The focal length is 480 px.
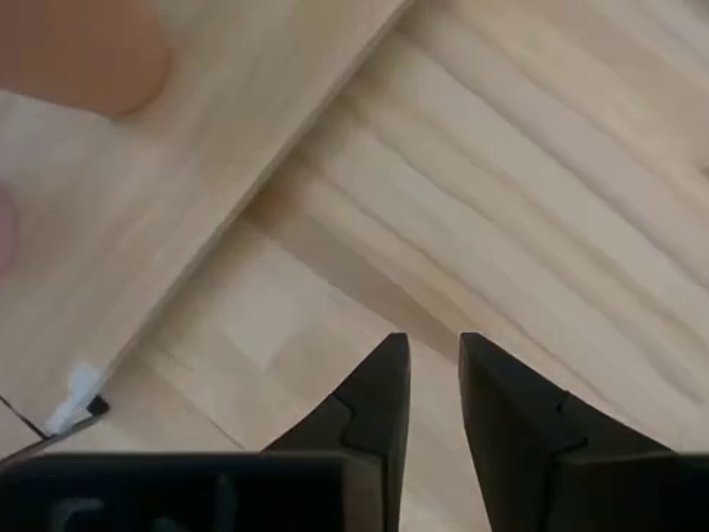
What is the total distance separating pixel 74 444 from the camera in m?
0.312

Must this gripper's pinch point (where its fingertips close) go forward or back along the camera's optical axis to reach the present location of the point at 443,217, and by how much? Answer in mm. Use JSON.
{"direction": "forward", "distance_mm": 169}

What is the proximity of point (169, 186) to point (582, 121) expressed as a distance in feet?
0.760

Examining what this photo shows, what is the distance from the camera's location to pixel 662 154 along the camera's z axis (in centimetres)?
25.9

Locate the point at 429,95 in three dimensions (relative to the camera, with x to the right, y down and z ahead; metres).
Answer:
(0.044, -0.100, 0.278)

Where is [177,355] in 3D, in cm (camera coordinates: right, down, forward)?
(-10.7, 5.5, 30.2)

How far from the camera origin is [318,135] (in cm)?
28.8

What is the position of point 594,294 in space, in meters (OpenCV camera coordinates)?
(0.139, 0.017, 0.264)

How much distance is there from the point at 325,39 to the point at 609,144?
0.552 ft

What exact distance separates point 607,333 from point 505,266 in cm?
7.0

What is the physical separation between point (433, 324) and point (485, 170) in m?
0.095

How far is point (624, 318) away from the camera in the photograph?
0.262 meters

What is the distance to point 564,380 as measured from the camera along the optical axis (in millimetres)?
267

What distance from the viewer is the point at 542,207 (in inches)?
10.54

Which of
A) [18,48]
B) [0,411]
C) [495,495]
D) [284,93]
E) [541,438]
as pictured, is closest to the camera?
[541,438]

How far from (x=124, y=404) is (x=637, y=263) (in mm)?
320

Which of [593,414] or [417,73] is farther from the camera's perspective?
[417,73]

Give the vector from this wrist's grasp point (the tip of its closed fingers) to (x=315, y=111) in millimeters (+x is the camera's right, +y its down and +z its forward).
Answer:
(-40, -99, 143)

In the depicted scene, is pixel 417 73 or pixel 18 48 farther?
pixel 417 73

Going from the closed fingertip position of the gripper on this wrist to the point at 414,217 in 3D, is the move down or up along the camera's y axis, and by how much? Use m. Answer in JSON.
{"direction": "up", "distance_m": 0.048}

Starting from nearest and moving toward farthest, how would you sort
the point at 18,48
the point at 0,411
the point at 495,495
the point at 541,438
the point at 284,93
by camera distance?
the point at 541,438 → the point at 495,495 → the point at 18,48 → the point at 284,93 → the point at 0,411

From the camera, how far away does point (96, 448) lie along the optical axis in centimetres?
31.0

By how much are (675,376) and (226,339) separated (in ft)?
0.872

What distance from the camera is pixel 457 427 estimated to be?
0.911 feet

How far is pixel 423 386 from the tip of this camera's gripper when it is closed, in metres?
0.181

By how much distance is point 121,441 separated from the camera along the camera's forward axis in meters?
0.308

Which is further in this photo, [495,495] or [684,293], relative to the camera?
[684,293]
